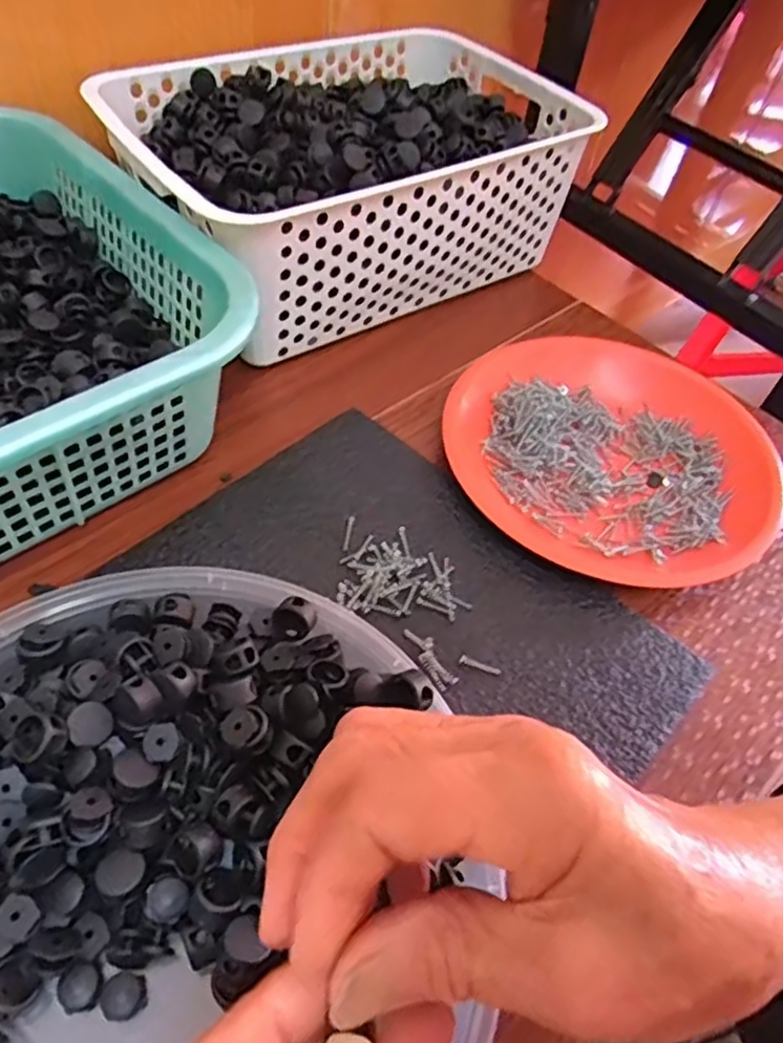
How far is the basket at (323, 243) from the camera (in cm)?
49.4
